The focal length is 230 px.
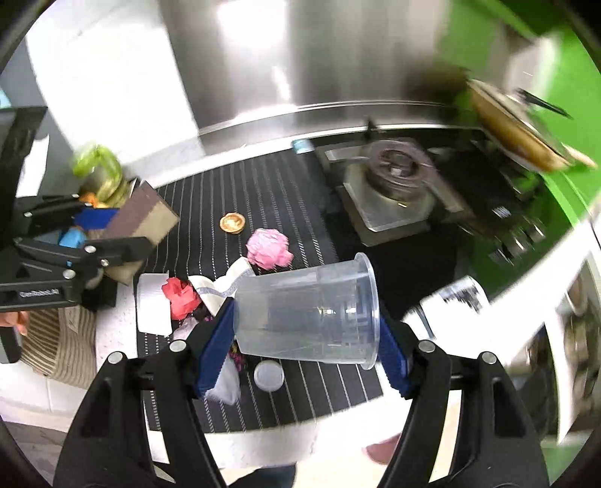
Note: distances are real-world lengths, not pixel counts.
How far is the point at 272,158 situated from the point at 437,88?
44.4 cm

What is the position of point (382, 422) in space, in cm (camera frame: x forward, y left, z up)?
(18.8, -9.3, -20.0)

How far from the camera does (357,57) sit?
32.9 centimetres

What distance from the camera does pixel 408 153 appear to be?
34.0 cm

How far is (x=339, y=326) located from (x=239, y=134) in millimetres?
432

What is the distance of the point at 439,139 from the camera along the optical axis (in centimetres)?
43.5

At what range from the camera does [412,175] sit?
0.315m

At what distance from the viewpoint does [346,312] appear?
0.094 m

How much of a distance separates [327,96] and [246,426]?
1.804 feet

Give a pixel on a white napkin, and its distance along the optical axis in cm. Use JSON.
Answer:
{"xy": [150, 308], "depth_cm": 21.7}

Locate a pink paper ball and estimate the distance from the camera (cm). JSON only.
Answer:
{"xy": [269, 248], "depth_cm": 26.8}

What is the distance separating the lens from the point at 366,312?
0.091 metres

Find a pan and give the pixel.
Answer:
(515, 131)

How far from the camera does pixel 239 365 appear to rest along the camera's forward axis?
0.714 feet

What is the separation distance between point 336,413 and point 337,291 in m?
0.192

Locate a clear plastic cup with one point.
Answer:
(307,312)

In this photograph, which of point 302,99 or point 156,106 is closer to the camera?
point 156,106

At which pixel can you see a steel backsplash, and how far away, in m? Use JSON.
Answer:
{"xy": [301, 56], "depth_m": 0.315}

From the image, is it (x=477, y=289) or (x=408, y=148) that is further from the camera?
(x=408, y=148)

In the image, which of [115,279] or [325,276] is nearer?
[325,276]

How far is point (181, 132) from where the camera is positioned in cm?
37.8

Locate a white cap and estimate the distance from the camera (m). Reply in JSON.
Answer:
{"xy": [269, 375], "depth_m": 0.219}

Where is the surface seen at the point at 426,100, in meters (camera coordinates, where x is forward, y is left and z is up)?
(0.424, -0.310, 0.350)
